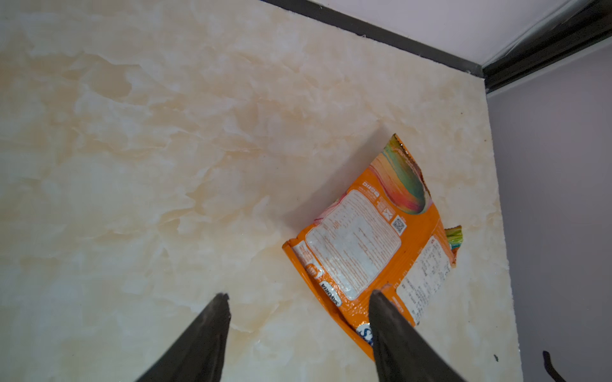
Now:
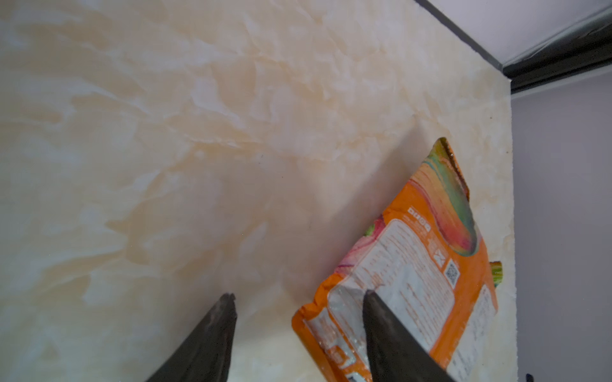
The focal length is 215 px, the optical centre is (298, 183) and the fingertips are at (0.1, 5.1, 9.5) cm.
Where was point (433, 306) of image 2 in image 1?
[381, 244]
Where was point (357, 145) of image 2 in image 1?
[329, 145]
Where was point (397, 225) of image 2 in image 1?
[354, 193]
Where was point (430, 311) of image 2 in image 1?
[378, 247]
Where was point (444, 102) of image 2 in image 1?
[408, 107]
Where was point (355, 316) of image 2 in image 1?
[323, 246]
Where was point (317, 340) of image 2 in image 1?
[299, 259]
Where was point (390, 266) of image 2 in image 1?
[346, 217]
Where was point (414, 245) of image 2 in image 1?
[365, 205]
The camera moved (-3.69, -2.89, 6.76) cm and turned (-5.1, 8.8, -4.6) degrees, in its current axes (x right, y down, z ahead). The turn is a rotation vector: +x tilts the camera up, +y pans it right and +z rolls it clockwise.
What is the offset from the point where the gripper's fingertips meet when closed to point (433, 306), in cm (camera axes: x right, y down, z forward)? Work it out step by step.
In image 1: (381, 244)
Lens distortion: small
Without the rotation = (381, 244) rotated by (5.1, -8.8, 4.6) degrees = (340, 226)
Disparity in x = 340 - 433 = -93 px
Pixels from centre = 340 - 298 = 42 px
Depth = (focal length × move right - pixels from centre × move ahead) / disparity = (215 × (-3.69) - 42 × 6.76) / (-93) = (-793.35 - 283.92) / (-93) = -1077.27 / (-93) = 11.6 cm
Right of the camera ≈ 7.3 cm
Down from the camera ≈ 6.2 cm
Offset = (right, down, depth) - fingertips = (7.3, 6.2, 11.6) - (0.1, 5.1, 9.5) = (7.2, 1.1, 2.1) cm
Between the fingers? no
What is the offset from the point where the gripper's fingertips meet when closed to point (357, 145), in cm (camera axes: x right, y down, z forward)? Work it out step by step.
In image 1: (329, 145)
Lens distortion: small
Without the rotation = (329, 145) rotated by (5.1, -8.8, 4.6) degrees = (300, 127)
Disparity in x = 300 - 357 = -57 px
Pixels from centre = 300 - 298 = 2 px
Depth = (focal length × move right - pixels from centre × move ahead) / disparity = (215 × (-3.69) - 2 × 6.76) / (-57) = (-793.35 - 13.52) / (-57) = -806.87 / (-57) = 14.2 cm
Right of the camera ≈ 3.9 cm
Down from the camera ≈ -2.3 cm
Offset = (right, down, depth) - fingertips = (3.9, -2.3, 14.2) - (0.1, 5.1, 9.5) = (3.8, -7.4, 4.7) cm
Between the fingers? no
